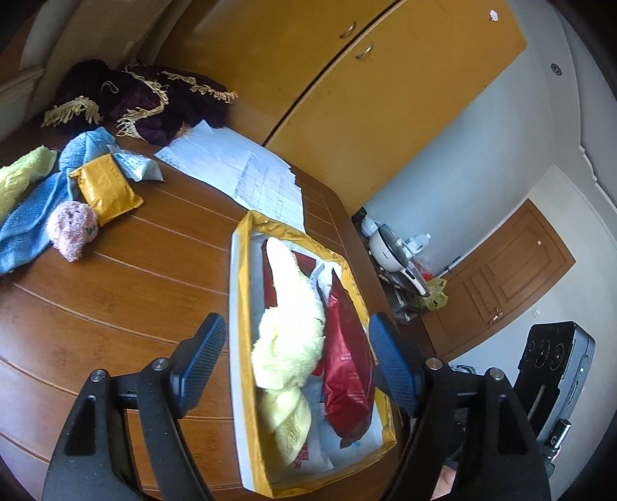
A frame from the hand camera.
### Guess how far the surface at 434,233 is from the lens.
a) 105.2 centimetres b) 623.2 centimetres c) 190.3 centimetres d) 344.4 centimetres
c

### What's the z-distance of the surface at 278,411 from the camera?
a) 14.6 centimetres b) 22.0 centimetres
a

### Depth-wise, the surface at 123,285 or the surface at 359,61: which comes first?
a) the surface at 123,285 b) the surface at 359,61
a

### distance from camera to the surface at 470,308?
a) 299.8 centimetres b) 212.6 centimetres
b

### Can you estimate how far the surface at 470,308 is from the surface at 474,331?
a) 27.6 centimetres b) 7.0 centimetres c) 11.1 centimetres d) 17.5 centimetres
a

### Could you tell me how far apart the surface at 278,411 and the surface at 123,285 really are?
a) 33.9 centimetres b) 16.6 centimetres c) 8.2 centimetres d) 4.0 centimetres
b

